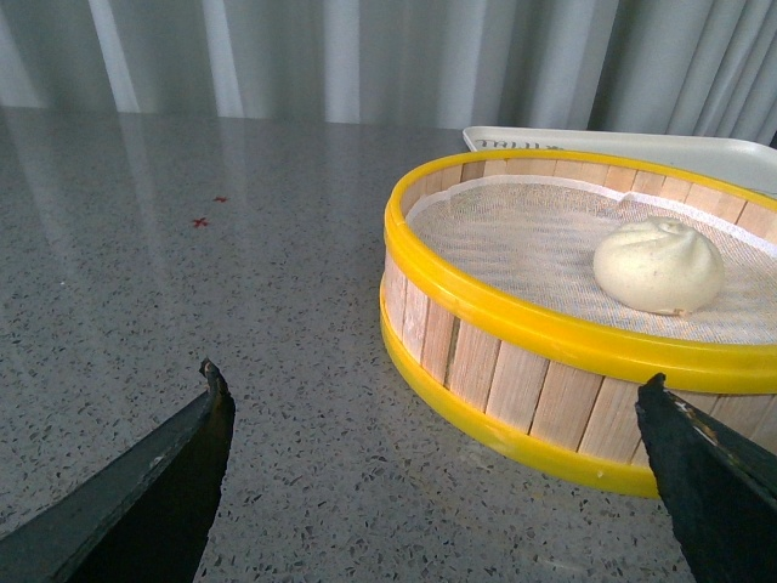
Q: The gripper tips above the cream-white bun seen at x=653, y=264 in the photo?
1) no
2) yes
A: 1) no
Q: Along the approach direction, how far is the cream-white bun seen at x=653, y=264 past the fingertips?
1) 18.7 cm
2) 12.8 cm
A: 2) 12.8 cm
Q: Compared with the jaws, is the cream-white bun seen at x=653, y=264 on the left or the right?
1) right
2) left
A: 1) right
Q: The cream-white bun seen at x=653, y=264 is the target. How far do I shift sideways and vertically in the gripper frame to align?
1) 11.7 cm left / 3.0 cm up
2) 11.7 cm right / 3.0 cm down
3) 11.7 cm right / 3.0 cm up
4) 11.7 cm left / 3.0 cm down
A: 2) 11.7 cm right / 3.0 cm down
